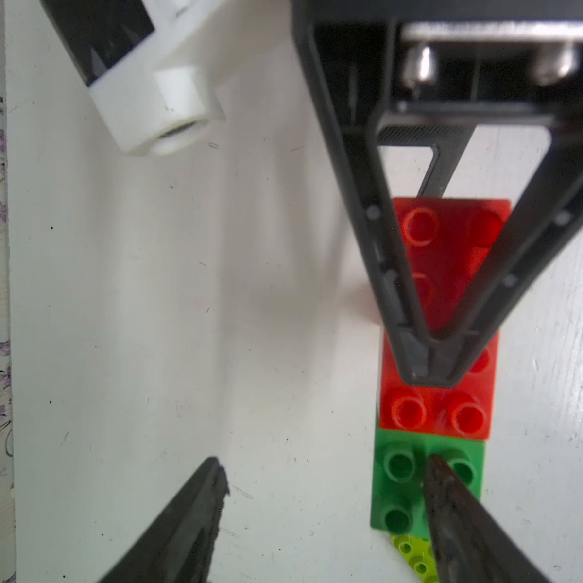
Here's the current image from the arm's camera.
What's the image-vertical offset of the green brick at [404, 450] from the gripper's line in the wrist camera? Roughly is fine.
Up 6 millimeters
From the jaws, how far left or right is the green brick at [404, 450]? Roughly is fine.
Right 22 millimeters
